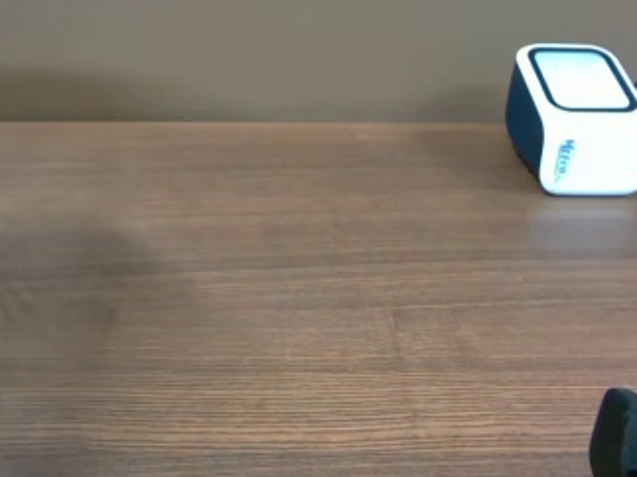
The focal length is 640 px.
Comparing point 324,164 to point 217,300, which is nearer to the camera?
point 217,300

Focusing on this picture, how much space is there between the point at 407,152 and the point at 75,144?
294 mm

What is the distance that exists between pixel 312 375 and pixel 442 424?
2.72 inches

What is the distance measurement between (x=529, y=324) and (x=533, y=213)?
13.3 centimetres

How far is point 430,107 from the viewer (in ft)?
2.09

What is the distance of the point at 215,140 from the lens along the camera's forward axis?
57.2cm

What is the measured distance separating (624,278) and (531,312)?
0.08 meters

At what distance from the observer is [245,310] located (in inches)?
15.04

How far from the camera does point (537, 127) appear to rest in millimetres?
505

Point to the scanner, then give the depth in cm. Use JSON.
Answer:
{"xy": [582, 119], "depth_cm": 49.3}

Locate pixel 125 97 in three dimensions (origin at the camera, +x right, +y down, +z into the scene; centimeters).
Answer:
(-19.0, -13.8, 60.8)

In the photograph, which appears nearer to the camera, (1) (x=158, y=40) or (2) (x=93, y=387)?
(2) (x=93, y=387)

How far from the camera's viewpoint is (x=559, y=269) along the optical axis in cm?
43.5

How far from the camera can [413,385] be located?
341 mm

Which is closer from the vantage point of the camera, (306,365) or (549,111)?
(306,365)

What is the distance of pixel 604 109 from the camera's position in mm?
503

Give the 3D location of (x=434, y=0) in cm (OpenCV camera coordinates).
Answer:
(10.5, -21.7, 57.9)

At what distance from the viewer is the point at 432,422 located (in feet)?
1.05
